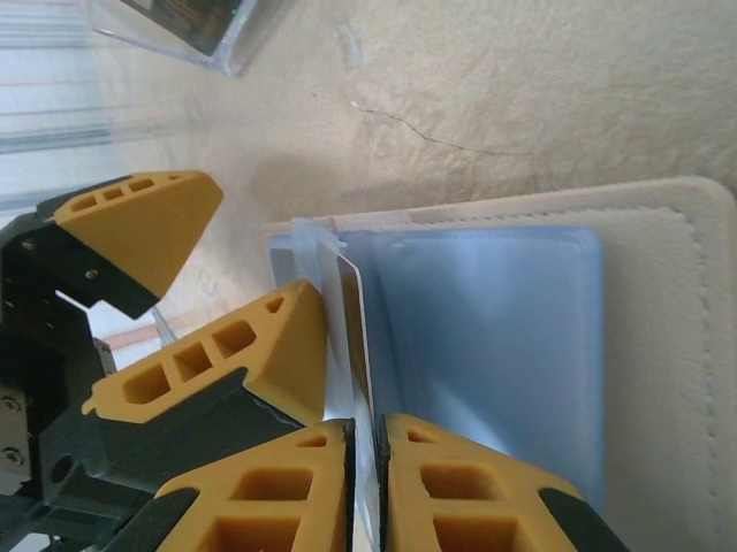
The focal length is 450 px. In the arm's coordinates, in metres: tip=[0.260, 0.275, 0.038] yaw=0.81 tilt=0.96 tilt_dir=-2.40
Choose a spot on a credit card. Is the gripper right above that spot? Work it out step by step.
Credit card: pixel (355, 334)
Going straight down, the gripper lands at: (449, 396)
Error right in the image ≈ -0.026 m
Error up in the image ≈ 0.007 m
Image right, in the arm's axes = (cos(yaw), sin(yaw)) = (cos(0.81), sin(0.81)) = (0.689, 0.724)
Image up, in the arm's axes = (-sin(yaw), cos(yaw)) = (-0.724, 0.689)
Move = error right × image right + error up × image up = -0.026 × (0.689, 0.724) + 0.007 × (-0.724, 0.689) = (-0.023, -0.014) m
New position = tip + move = (0.260, 0.275) + (-0.023, -0.014) = (0.237, 0.261) m
Length of the move = √((-0.023)² + (-0.014)²) = 0.027 m
Lined up (within 0.02 m)? 0.027 ≥ 0.02, so no
